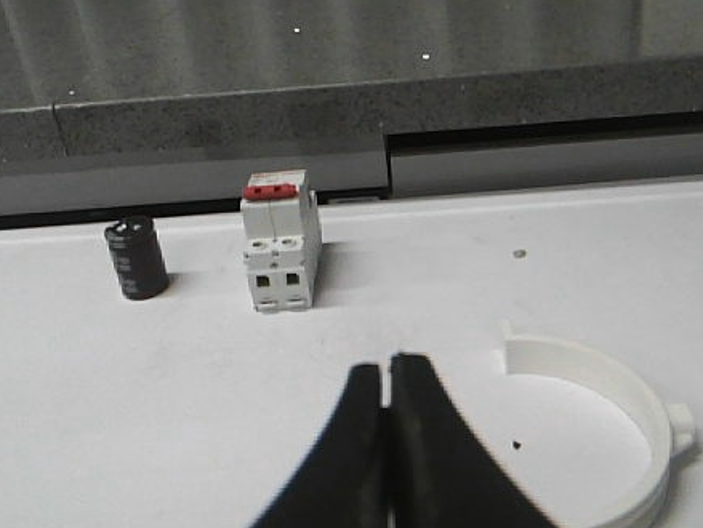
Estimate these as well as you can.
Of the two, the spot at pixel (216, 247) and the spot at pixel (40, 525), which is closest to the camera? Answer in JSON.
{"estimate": "spot at pixel (40, 525)"}
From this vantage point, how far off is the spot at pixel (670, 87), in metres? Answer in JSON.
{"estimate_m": 0.518}
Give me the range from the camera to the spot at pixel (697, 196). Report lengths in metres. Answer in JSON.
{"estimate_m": 0.542}
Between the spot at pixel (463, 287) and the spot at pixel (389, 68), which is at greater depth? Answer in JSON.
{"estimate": "spot at pixel (389, 68)"}
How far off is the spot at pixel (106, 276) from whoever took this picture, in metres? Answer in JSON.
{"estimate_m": 0.544}
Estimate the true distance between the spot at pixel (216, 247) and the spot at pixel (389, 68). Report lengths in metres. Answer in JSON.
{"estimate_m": 0.177}
